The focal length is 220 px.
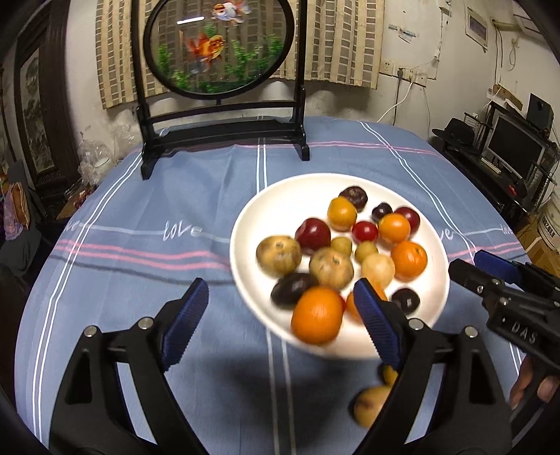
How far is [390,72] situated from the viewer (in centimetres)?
84.7

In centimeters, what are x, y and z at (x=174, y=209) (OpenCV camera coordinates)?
(-15.6, -1.8, 29.1)

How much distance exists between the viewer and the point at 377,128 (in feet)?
1.822

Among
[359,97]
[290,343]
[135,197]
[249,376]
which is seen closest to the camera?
[249,376]

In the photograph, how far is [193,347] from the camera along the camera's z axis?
164mm

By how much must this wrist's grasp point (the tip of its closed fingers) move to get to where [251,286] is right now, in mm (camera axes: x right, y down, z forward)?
(-26, 25, 61)

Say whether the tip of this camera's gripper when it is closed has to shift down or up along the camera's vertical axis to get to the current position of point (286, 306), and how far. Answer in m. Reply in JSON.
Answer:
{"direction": "down", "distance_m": 0.037}

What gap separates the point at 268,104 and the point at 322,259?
0.356m

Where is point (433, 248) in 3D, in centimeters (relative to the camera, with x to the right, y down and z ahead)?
(19.5, 3.4, 22.2)

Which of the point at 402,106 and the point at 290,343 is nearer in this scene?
the point at 290,343

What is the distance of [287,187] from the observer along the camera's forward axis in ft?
0.974

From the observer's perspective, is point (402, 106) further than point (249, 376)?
Yes

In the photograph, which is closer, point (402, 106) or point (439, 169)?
point (439, 169)

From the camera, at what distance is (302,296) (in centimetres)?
14.4

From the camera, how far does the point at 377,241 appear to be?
249mm

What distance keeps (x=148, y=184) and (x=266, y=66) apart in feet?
1.076

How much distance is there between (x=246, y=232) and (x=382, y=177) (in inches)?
11.14

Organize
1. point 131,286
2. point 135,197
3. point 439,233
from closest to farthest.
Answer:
point 131,286 < point 439,233 < point 135,197

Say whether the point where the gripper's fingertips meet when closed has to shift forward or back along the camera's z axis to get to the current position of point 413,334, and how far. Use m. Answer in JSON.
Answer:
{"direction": "back", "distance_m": 0.068}

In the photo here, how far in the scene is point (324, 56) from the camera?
2.469ft

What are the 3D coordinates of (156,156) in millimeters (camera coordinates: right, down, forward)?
(-285, -152, 426)

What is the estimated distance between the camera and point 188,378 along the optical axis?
0.461ft

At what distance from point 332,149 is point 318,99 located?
70.5cm

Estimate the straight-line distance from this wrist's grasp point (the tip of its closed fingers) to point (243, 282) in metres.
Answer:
0.064

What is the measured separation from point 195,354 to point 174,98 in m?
1.162

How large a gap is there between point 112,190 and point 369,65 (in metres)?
1.076

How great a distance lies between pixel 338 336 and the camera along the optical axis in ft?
0.560
